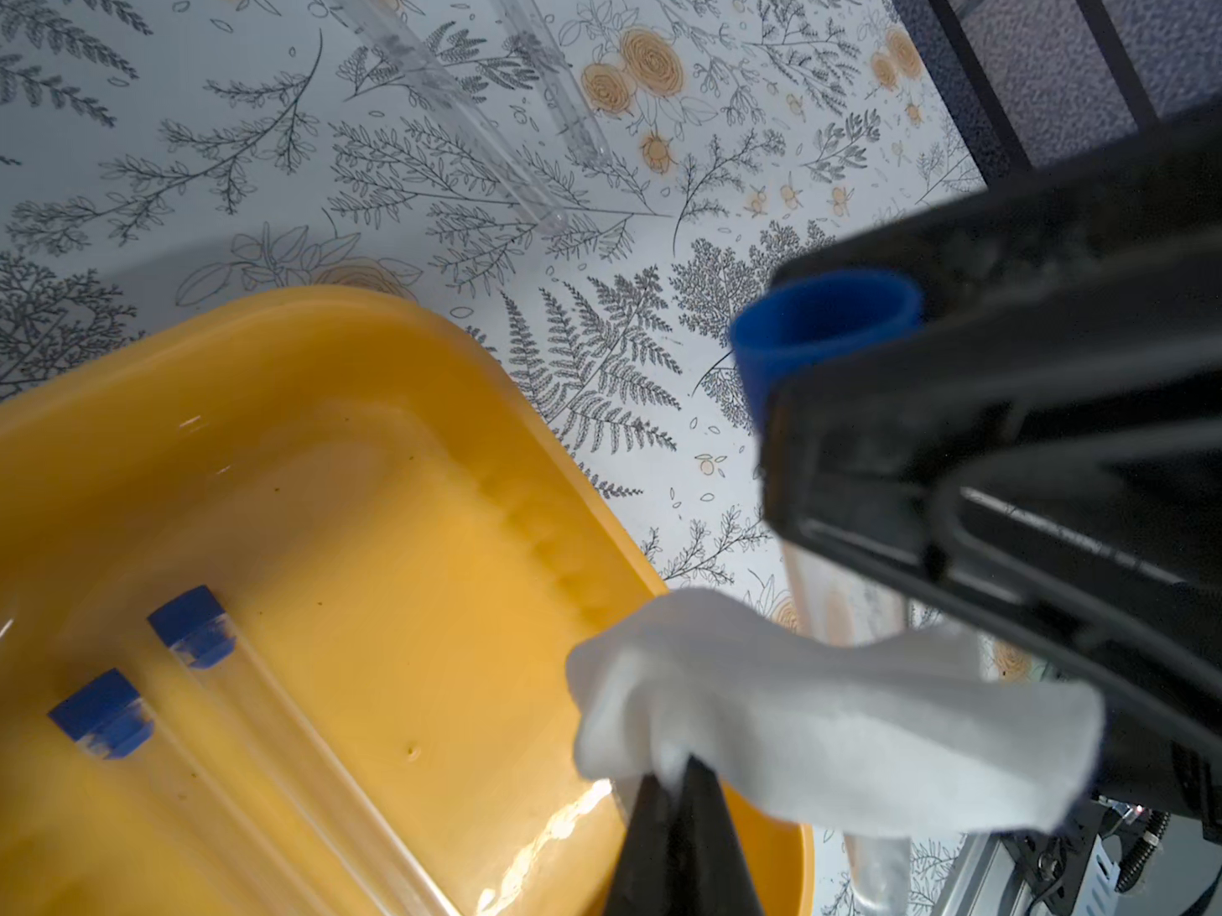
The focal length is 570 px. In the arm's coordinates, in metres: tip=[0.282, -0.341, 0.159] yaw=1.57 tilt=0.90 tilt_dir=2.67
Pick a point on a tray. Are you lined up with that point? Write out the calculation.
Tray: at (381, 347)
Where the gripper would land, going straight down: (489, 714)
Gap right in the picture ≈ -0.052 m
Gap up in the picture ≈ 0.102 m
Picture right, in the arm's axes = (cos(yaw), sin(yaw)) = (cos(1.57), sin(1.57)) = (0.001, 1.000)
Picture up, in the arm's axes = (-sin(yaw), cos(yaw)) = (-1.000, 0.001)
Move = gap right × picture right + gap up × picture up = -0.052 × (0.001, 1.000) + 0.102 × (-1.000, 0.001) = (-0.102, -0.052) m
New position = tip + move = (0.282, -0.341) + (-0.102, -0.052) = (0.180, -0.393) m
Distance to move = √((-0.102)² + (-0.052)²) = 0.114 m
Lined up (within 0.02 m)? 0.114 ≥ 0.02, so no
